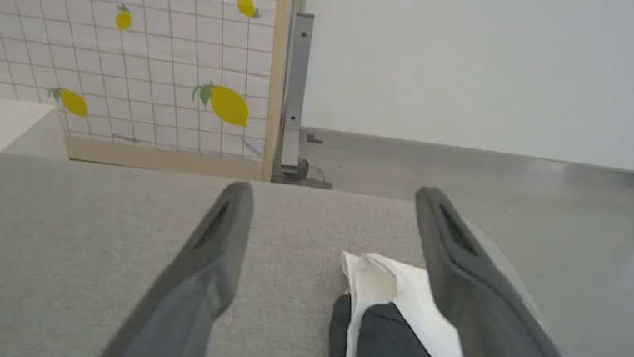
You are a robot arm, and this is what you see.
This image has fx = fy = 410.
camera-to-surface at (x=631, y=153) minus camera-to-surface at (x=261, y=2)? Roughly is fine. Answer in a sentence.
The additional distance from the camera to the surface at (x=631, y=153), beyond the surface at (x=261, y=2), is 36 cm.
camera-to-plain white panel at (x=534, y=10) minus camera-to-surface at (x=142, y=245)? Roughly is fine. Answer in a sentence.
The additional distance from the camera to the plain white panel at (x=534, y=10), beyond the surface at (x=142, y=245), is 54 cm.
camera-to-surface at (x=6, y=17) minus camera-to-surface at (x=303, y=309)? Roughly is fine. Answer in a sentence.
The additional distance from the camera to the surface at (x=6, y=17), beyond the surface at (x=303, y=309), is 43 cm.
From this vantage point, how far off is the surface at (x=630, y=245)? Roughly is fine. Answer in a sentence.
The distance from the camera to the surface at (x=630, y=245) is 98 cm.
